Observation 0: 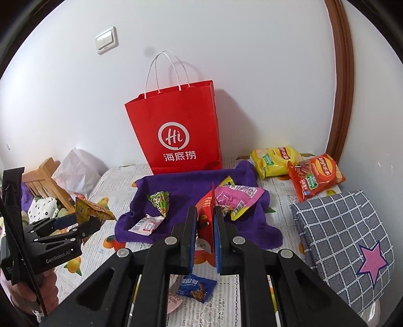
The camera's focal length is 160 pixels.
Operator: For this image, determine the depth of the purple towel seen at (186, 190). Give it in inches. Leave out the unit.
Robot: 17.6
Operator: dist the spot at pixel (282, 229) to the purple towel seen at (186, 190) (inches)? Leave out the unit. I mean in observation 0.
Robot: 11.0
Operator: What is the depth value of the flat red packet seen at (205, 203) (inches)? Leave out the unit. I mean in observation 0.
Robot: 4.7
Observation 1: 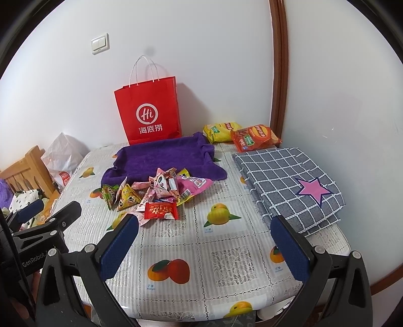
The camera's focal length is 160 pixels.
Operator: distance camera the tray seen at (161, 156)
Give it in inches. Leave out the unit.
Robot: 22.2
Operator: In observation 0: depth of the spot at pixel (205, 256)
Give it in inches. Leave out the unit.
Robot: 11.4
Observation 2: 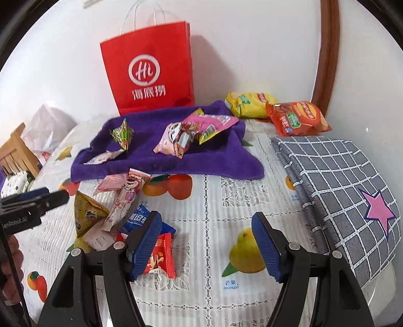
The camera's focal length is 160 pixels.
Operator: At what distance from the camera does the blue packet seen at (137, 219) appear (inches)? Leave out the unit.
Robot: 7.6
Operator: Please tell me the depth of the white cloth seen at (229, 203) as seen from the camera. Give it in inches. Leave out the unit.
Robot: 9.0
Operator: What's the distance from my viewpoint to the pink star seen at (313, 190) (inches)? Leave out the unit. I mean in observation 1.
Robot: 13.7
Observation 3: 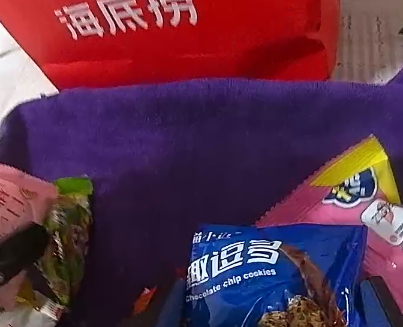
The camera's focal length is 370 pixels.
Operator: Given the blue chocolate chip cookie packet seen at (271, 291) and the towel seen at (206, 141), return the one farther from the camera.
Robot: towel
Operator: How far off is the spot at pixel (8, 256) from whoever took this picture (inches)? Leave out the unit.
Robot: 5.8
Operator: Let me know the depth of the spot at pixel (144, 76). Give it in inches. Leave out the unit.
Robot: 9.7
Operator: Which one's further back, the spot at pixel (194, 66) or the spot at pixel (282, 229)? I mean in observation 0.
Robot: spot at pixel (194, 66)
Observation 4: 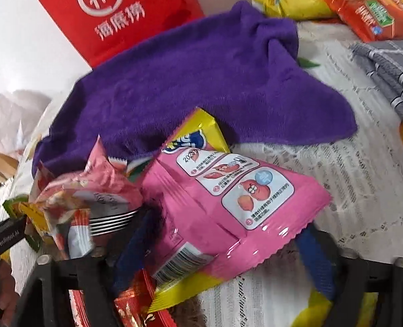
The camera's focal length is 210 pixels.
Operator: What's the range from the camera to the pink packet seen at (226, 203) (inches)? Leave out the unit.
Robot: 3.4
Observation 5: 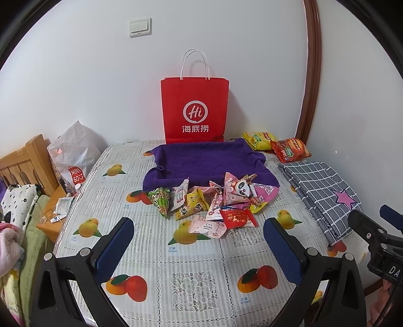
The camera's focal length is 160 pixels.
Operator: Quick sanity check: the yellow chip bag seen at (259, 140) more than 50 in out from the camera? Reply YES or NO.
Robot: NO.
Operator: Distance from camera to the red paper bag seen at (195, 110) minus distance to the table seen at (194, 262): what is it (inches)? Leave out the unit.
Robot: 9.4
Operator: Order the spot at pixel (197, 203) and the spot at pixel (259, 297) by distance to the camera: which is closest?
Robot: spot at pixel (259, 297)
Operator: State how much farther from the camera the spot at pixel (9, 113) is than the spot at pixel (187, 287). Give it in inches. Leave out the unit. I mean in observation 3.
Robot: 6.5
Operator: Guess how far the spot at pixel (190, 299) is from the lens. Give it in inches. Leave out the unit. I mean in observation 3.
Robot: 4.4
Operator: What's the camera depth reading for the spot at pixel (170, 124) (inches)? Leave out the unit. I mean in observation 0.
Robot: 14.7
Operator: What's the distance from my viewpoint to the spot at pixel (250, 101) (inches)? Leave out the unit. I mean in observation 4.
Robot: 5.1
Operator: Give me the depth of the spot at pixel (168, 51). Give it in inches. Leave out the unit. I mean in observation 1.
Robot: 19.1
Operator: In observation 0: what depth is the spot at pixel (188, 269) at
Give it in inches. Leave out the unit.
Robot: 2.6
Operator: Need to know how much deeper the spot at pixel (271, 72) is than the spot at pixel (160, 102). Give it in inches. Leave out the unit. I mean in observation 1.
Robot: 3.0
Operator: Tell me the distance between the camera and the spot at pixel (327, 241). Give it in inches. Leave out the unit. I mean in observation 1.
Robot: 10.0
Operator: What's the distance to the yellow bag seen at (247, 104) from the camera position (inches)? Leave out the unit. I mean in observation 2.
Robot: 15.6
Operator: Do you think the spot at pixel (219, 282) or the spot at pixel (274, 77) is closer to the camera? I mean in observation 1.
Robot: spot at pixel (219, 282)
